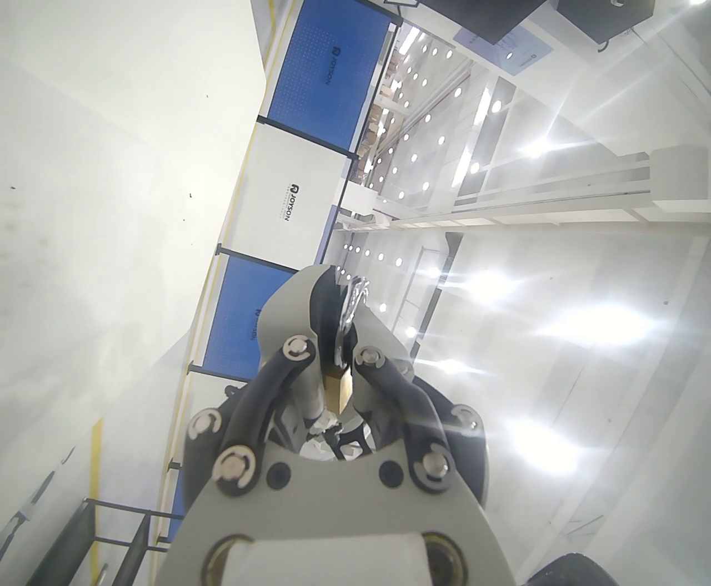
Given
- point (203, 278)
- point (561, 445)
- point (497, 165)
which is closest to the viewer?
point (203, 278)

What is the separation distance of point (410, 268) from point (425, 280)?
2.705 ft

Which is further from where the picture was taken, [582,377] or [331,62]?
[582,377]

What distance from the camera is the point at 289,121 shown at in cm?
281.7

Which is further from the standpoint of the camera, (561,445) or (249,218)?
(561,445)

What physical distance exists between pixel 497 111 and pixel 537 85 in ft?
7.803

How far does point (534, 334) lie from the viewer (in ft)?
13.558

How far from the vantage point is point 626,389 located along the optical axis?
3.038 meters

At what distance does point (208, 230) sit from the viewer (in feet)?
1.731

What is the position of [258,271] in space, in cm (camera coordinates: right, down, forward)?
(-101.7, -26.2, 312.2)

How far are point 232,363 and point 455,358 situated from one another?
4.069 m

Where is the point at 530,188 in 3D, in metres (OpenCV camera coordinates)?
(3.481, -1.968, 4.833)

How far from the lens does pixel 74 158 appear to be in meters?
0.169

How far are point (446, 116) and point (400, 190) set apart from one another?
240.6 cm

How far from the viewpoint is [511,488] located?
3.650m

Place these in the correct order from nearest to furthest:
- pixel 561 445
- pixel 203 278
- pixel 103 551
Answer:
pixel 203 278, pixel 103 551, pixel 561 445

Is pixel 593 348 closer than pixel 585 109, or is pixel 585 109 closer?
pixel 585 109

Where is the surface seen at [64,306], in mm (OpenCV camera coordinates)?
(-231, 11, 204)

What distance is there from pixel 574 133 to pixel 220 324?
5.823 metres

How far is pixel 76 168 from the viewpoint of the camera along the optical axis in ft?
0.572

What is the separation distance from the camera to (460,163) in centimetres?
592.5

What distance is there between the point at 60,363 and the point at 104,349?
7.2 cm

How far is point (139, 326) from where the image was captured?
0.361 meters
